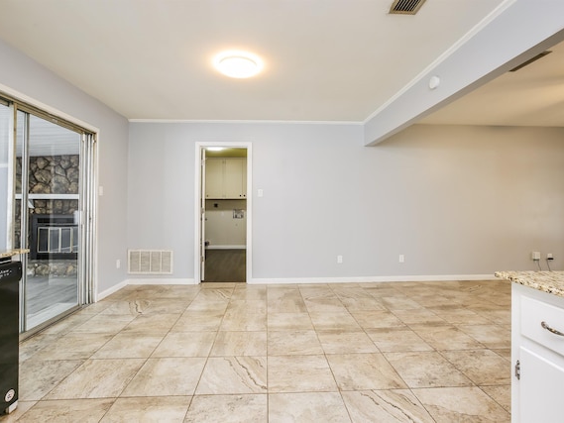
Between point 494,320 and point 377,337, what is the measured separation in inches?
56.1

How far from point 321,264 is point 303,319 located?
145 centimetres

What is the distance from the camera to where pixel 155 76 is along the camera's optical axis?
108 inches

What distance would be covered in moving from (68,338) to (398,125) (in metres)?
4.01

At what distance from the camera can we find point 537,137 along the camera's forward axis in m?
4.52

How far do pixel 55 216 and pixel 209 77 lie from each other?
7.25 feet

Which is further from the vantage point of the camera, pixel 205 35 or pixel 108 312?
pixel 108 312

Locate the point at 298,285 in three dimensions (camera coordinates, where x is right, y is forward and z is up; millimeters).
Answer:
(252, 4147, -1120)

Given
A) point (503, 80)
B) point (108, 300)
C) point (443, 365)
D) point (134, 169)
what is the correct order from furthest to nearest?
point (134, 169)
point (108, 300)
point (503, 80)
point (443, 365)

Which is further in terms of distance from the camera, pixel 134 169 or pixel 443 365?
pixel 134 169

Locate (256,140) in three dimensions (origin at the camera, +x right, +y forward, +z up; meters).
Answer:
(-0.40, 4.23, 1.10)

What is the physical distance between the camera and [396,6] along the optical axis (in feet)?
5.80

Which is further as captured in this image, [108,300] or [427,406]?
[108,300]

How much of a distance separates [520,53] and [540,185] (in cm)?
399

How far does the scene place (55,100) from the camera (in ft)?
8.82

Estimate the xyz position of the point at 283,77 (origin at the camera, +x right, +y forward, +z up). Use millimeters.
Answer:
(19, 2770, 1348)

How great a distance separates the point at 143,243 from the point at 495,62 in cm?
446

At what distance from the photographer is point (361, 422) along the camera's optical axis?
1.51m

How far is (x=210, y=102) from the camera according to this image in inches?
136

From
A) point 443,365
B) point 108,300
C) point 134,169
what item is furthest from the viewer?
point 134,169

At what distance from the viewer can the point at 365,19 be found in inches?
75.2

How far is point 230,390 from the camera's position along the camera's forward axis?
1.77m

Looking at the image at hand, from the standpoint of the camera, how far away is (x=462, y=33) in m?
2.07
